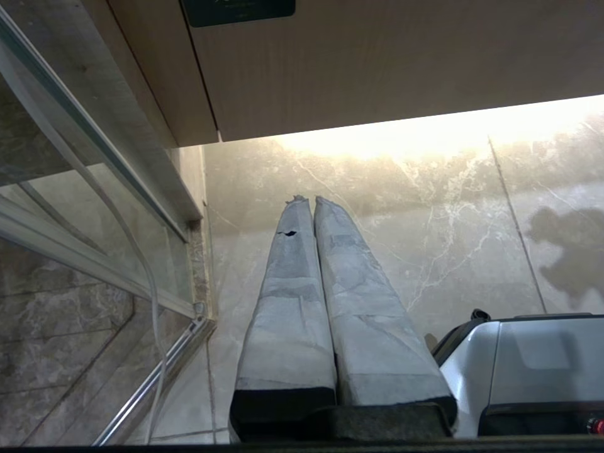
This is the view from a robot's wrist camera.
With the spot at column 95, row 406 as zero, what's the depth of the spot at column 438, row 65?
-3.6 in

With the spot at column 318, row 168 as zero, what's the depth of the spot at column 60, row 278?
-5.4 in

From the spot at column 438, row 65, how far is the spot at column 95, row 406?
25.3 in

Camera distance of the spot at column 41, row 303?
23.5 in

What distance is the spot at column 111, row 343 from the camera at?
23.1 in

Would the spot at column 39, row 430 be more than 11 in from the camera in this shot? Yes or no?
yes

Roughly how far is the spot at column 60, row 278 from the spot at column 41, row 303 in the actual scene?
1.8 in

